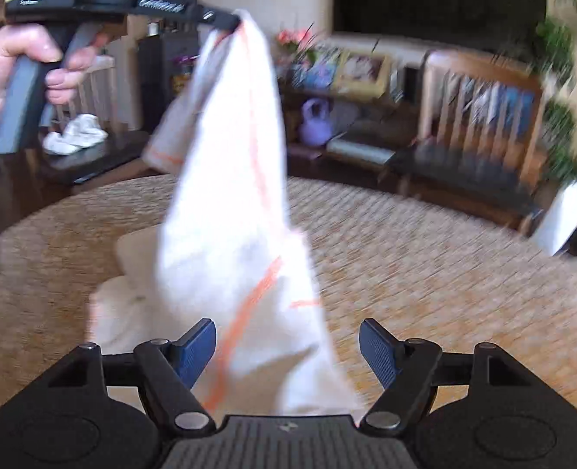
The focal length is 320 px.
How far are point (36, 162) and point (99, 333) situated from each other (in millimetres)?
953

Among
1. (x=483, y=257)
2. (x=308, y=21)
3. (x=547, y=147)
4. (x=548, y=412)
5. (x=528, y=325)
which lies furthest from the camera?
(x=308, y=21)

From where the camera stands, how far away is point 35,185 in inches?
33.89

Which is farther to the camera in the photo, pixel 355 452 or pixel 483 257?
pixel 483 257

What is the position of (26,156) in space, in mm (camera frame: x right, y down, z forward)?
(-880, -275, 811)

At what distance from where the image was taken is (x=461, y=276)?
1.254 feet

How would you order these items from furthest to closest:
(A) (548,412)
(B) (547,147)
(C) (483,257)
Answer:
(B) (547,147) → (C) (483,257) → (A) (548,412)

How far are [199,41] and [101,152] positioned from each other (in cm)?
188.5

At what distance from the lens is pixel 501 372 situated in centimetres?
6.9

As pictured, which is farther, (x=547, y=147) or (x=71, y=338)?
(x=547, y=147)

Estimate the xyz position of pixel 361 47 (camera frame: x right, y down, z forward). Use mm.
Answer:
(411, -1061, 1593)

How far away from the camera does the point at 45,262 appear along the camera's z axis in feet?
1.172

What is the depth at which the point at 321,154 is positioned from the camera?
5.752 feet

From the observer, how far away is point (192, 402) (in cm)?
6.2

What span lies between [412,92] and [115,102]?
140.5 centimetres

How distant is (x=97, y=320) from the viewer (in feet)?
0.903

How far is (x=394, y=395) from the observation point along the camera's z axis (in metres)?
0.063

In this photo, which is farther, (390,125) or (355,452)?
(390,125)

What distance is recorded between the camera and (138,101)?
251.6 centimetres

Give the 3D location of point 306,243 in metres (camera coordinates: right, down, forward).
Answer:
(0.023, 0.012, 0.428)

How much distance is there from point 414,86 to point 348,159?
0.541m

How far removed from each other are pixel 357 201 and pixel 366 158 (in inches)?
45.63

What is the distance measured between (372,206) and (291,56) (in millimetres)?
1629
